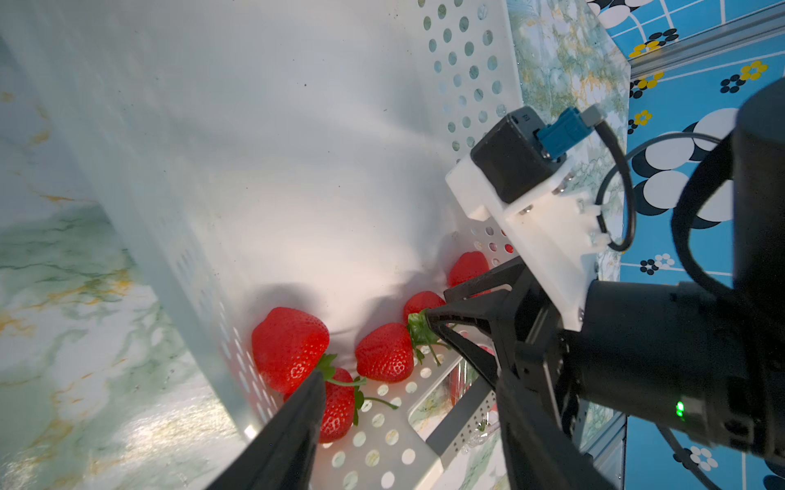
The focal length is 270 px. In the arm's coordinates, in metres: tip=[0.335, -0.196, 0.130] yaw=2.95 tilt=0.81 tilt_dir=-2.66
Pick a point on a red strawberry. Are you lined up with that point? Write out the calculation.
Red strawberry: pixel (382, 353)
Going straight down, the gripper lands at: (306, 317)
Error right in the image ≈ 0.050 m
Error up in the image ≈ -0.030 m
Image right, in the arm's axes = (cos(yaw), sin(yaw)) = (cos(2.95), sin(2.95)) = (-0.982, 0.190)
Image up, in the arm's axes = (-sin(yaw), cos(yaw)) = (-0.190, -0.982)
Move = error right × image right + error up × image up = 0.050 × (-0.982, 0.190) + (-0.030) × (-0.190, -0.982) = (-0.043, 0.039) m
Target = tip + move = (0.335, -0.196) + (-0.043, 0.039) = (0.292, -0.157) m
Length of the move = √((-0.043)² + 0.039²) = 0.058 m
Lined up (within 0.02 m)? 0.058 ≥ 0.02, so no
